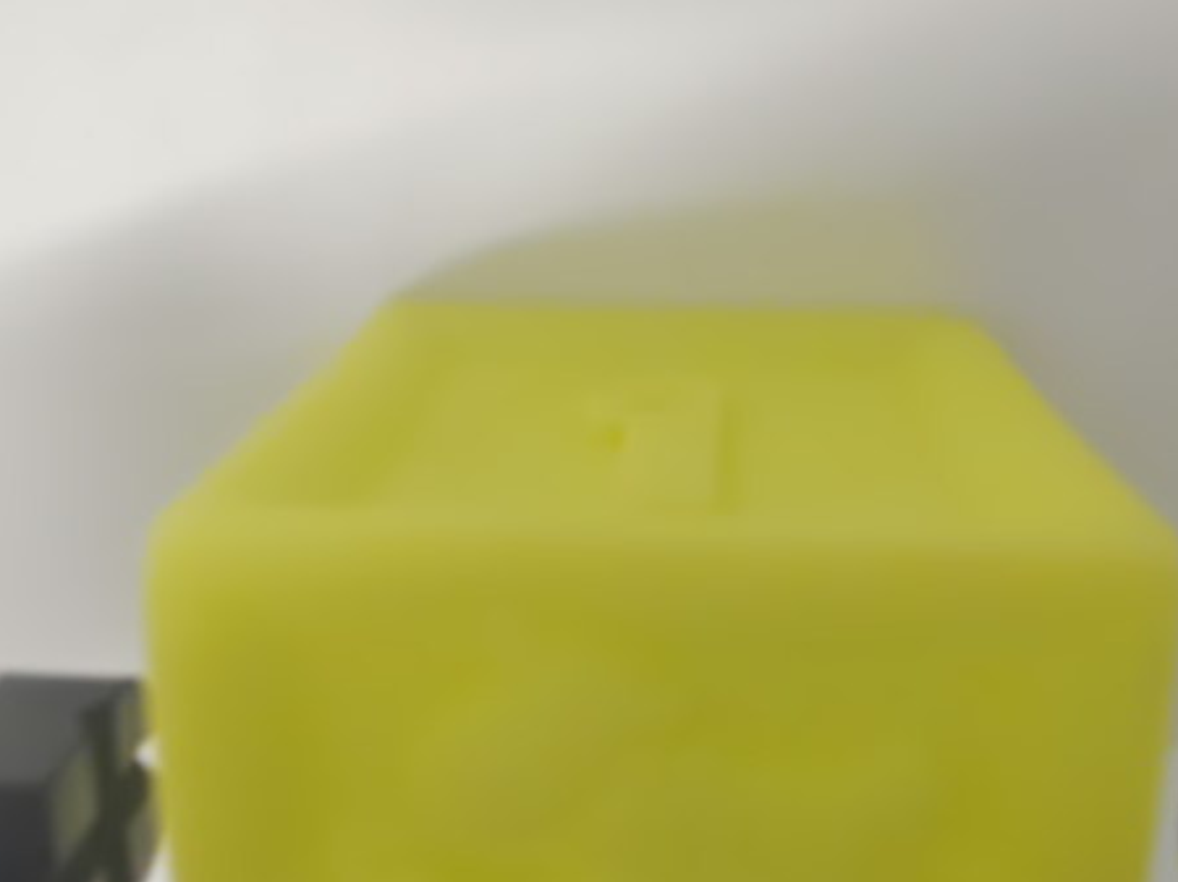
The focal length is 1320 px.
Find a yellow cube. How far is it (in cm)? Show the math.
Pixel: (650, 650)
Endpoints: (153, 650), (1176, 650)
Apparent span = 1176 - 153 = 1023 px
Physical span ≈ 5.5 cm
Depth = focal length * physical span / apparent span = 1320 * 5.5 / 1023 = 7.1 cm
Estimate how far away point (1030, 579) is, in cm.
7.2
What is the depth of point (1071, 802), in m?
0.075
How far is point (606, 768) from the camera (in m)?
0.073
